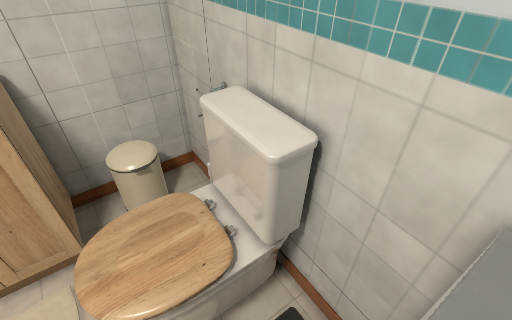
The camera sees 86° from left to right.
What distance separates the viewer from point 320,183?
2.861ft

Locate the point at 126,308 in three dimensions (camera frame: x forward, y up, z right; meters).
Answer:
(0.742, -0.400, -0.349)

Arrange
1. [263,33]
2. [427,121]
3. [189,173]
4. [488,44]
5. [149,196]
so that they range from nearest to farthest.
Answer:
[488,44], [427,121], [263,33], [149,196], [189,173]

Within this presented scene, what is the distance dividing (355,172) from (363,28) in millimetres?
348

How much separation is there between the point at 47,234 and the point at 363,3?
136.9cm

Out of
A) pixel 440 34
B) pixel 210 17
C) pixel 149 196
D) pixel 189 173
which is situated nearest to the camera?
pixel 440 34

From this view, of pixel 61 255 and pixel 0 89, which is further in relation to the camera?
pixel 61 255

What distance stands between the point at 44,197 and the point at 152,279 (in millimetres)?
589

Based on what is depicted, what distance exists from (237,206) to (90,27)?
3.352 ft

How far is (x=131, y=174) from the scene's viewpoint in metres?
1.35

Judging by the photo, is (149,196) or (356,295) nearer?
(356,295)

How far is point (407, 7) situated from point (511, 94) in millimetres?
219

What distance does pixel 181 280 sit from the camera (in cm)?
80.2

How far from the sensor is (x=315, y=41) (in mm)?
681

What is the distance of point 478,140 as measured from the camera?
1.546 ft

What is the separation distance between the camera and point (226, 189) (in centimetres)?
104.9

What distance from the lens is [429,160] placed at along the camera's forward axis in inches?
21.83

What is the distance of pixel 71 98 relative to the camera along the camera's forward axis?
1313 millimetres

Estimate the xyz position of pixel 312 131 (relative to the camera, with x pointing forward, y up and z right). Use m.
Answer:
(0.770, 0.080, 0.158)

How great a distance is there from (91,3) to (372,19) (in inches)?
46.74

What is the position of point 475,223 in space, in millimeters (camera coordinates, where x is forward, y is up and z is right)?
(526, -121, 419)

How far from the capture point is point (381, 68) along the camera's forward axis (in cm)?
56.6

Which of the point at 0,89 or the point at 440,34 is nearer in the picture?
the point at 440,34
